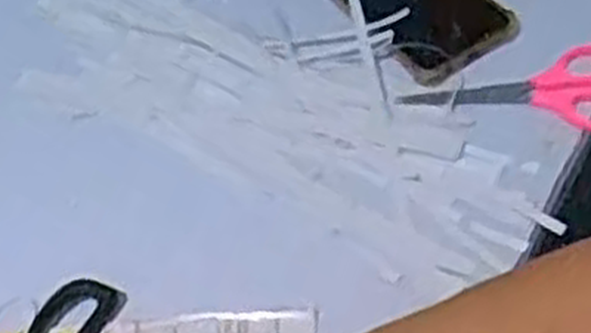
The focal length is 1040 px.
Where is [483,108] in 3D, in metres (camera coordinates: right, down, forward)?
(0.112, -0.034, 0.611)

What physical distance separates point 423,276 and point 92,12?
0.30 m

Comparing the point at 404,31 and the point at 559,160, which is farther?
the point at 404,31

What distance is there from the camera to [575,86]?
0.62 meters

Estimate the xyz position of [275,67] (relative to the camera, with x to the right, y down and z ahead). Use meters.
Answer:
(-0.012, -0.062, 0.655)

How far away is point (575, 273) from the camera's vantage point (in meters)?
0.41

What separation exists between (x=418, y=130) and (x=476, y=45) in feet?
0.28

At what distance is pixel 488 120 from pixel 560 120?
0.141 ft

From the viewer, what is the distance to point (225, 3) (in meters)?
0.69

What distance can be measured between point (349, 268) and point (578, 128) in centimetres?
16.0

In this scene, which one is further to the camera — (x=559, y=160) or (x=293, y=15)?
(x=293, y=15)

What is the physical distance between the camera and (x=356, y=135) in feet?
2.00

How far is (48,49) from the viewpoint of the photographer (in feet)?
2.28

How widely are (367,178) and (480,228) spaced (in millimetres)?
72

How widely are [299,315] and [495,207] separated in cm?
12.7

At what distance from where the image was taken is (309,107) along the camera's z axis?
0.63 m

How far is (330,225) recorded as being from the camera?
58.2cm

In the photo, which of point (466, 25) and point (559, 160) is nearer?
point (559, 160)

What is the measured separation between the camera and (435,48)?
65.9 centimetres

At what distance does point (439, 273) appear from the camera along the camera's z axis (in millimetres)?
549

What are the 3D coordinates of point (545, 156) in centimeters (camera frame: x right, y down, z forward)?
(14.5, -0.6, 59.0)
